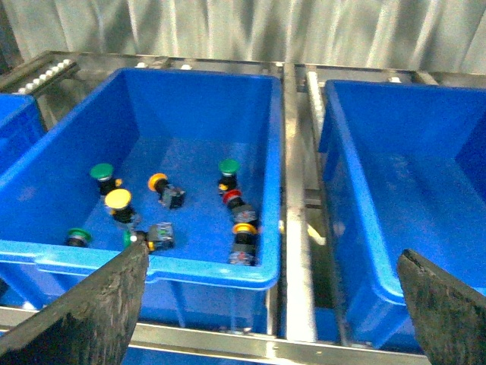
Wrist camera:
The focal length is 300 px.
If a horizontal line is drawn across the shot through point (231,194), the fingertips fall below it.
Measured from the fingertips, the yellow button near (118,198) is 44 centimetres away.
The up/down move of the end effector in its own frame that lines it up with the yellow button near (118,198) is 19 centimetres down.
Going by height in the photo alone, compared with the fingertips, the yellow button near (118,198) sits higher.
